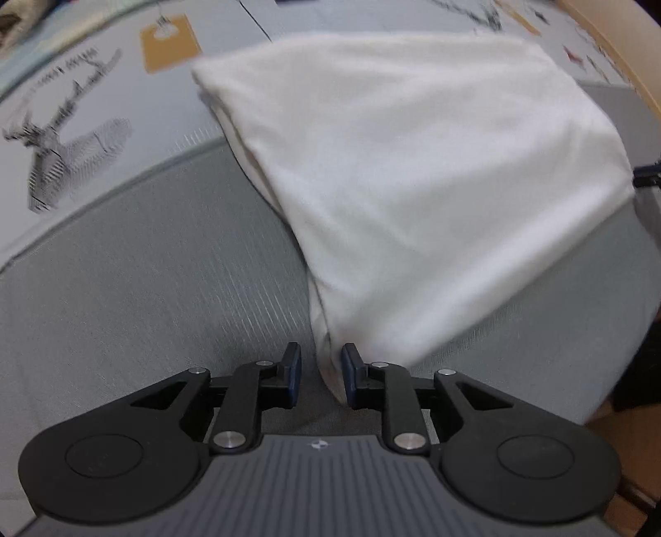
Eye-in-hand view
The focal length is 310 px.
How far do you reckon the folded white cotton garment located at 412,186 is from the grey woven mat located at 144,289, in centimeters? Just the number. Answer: 19.3
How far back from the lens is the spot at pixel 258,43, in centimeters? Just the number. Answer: 24.4
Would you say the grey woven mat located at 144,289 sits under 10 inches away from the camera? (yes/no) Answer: yes
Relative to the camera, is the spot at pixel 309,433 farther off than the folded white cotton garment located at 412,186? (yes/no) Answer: no
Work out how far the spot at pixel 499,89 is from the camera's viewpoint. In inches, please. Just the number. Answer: 9.7
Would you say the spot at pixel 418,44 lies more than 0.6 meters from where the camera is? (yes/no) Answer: no
